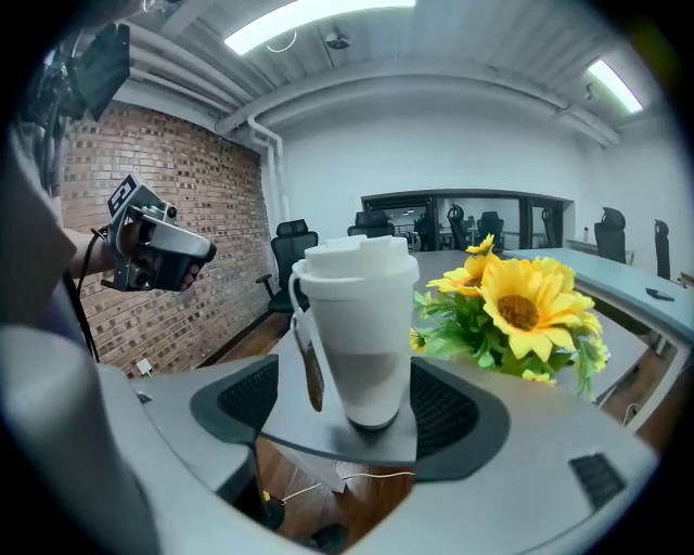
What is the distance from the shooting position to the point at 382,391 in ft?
0.395

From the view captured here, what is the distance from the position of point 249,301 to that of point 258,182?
164.6cm

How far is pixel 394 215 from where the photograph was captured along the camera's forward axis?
2146 millimetres

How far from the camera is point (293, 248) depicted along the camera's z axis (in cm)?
167.8

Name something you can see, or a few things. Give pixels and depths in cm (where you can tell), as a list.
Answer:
- sunflowers (521, 309)
- cup (363, 314): 9.7 cm

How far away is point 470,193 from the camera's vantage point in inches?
68.47

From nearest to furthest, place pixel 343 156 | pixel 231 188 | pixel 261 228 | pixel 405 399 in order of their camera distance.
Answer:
pixel 405 399, pixel 231 188, pixel 343 156, pixel 261 228

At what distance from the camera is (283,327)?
1.792m

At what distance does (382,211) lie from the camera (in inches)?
65.22

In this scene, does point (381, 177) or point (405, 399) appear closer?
point (405, 399)

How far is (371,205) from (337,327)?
225.9 cm

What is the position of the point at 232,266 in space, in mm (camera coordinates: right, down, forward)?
(-1234, -92, 1576)

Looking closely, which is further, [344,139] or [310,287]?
[344,139]

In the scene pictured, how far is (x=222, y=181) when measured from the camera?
1.398 m

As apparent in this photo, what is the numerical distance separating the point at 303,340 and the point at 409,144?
2309 millimetres

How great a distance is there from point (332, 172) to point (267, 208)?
1055 millimetres

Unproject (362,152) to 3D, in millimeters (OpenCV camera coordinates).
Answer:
(206, -1487, 1710)

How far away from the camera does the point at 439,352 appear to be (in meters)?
0.134
